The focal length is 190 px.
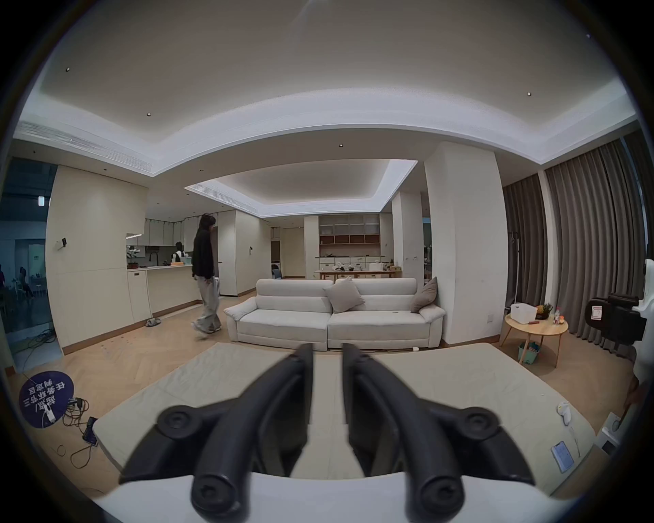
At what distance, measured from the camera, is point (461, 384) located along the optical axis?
2.169ft

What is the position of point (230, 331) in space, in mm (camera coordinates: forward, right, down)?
(2199, -1253, 894)

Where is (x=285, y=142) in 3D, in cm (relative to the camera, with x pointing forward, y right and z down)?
(184.5, -45.9, -133.1)

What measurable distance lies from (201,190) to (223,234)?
5.988 ft

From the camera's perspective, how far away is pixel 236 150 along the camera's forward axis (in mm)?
1870

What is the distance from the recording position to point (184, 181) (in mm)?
2418

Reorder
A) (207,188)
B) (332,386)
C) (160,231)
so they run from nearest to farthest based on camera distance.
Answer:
(332,386) → (207,188) → (160,231)

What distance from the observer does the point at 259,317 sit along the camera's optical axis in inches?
89.60

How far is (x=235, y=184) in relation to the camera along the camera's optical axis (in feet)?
11.790

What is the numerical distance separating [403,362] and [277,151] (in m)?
2.441

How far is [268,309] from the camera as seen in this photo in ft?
8.646

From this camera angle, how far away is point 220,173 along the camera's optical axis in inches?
95.13

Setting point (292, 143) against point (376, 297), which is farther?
point (376, 297)

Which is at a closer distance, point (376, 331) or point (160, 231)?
point (376, 331)

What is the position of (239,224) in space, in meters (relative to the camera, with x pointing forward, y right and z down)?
(4.973, -2.423, -1.063)

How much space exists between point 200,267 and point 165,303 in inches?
69.11

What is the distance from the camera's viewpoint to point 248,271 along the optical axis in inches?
215.78

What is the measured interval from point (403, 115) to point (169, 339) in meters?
4.013

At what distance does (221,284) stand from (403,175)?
5101 millimetres

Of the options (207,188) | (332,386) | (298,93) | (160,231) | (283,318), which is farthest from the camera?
(160,231)

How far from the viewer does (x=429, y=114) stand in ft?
4.957

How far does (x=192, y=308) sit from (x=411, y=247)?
4.878m
